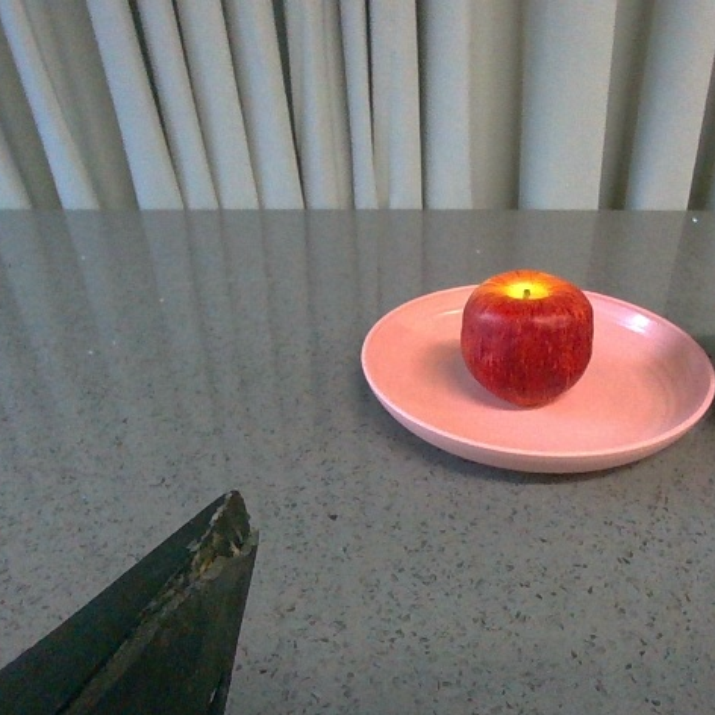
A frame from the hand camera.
**What's the distance from the claw tips to the apple? Report lengths in cm.**
20.4 centimeters

**lateral offset of the plate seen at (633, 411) from the gripper fingers? Report lengths in cm.**
9.9 centimeters right

**How far ahead along the tool axis is the plate from the TCP? Report lengths in cm.**
19.9 centimeters

